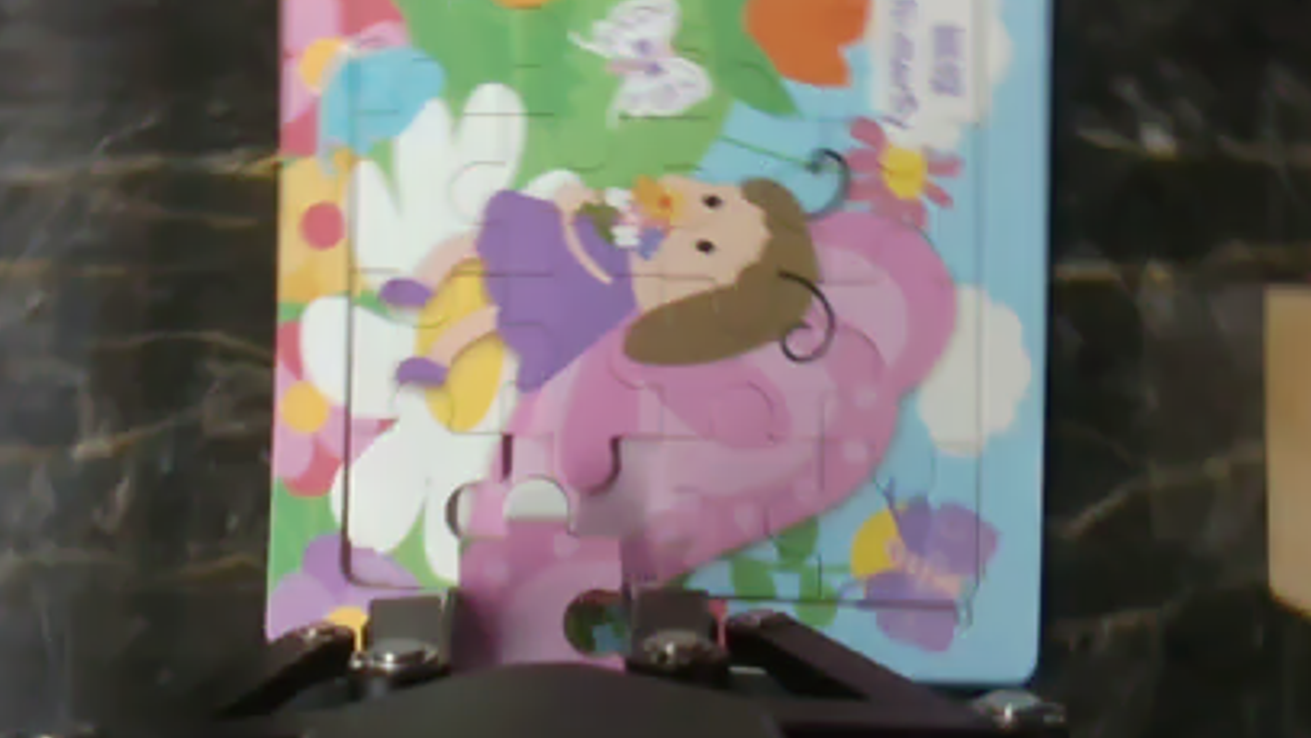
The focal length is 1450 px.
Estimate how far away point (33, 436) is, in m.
0.283
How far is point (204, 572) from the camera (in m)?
0.283
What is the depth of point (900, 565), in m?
0.280
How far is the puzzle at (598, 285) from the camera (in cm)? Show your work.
Physical size ≈ 14.9 cm
Edge pixels: (278, 279), (1044, 294)
Size in the image = √((1044 - 278)² + (294 - 279)²) = 766 px
Distance from the camera = focal length × physical size / size in the image = 1450 × 14.9 / 766 = 28.2 cm
